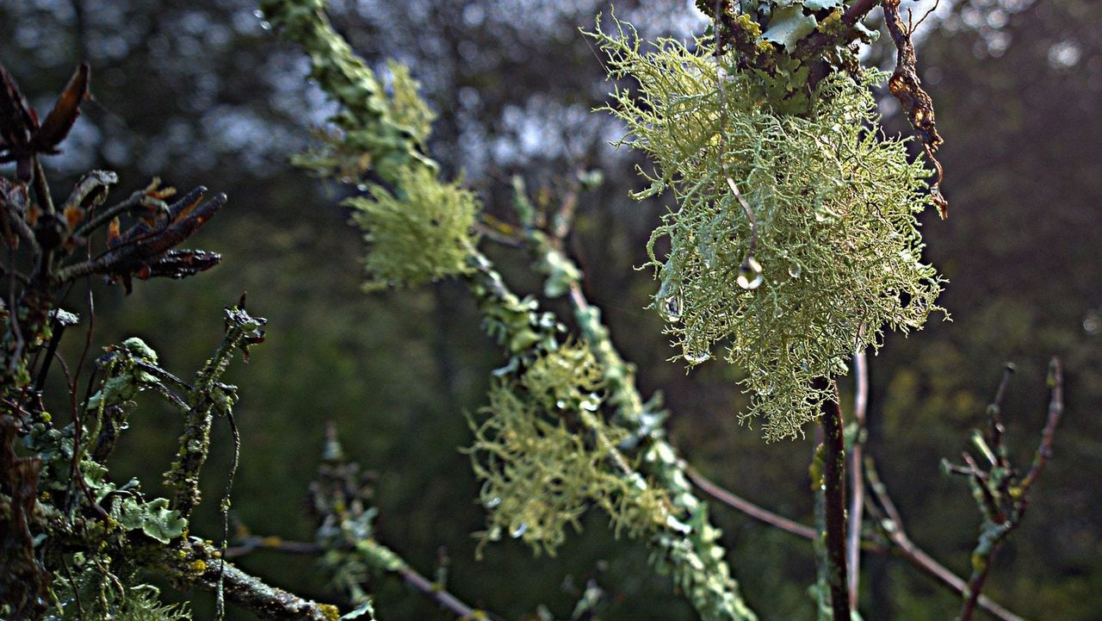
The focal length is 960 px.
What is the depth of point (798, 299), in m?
0.14
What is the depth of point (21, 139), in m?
0.12
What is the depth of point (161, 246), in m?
0.13
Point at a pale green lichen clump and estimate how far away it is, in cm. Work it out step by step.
Location: (797, 217)
Edge pixels: (618, 22), (850, 353)
Span in the image = sqrt((850 - 618)**2 + (353 - 22)**2) = 404 px
True span ~ 6.1 cm
Distance = focal length * true span / span in the image = 960 * 6.1 / 404 = 14.5 cm
